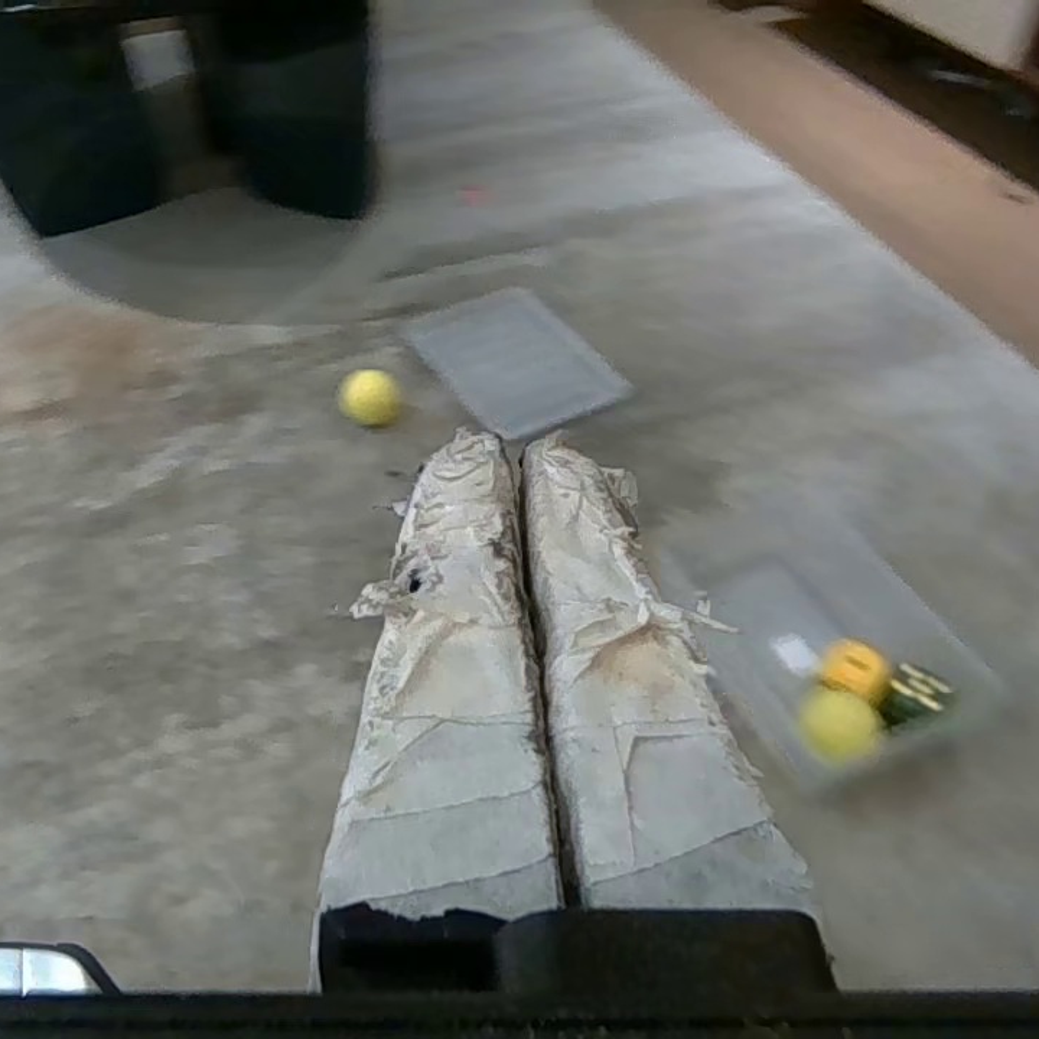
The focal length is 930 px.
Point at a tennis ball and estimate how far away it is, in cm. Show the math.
Pixel: (843, 726)
Opposite edges: (814, 750), (864, 700)
Span in the image = √((864 − 814)² + (750 − 700)²) = 71 px
Real span ≈ 5.9 cm
Distance from the camera = focal length × real span / span in the image = 930 × 5.9 / 71 = 77.3 cm
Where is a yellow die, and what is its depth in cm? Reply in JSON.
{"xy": [856, 668], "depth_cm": 78.6}
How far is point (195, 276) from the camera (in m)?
1.381
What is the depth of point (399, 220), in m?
1.465
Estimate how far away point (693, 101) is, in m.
1.716
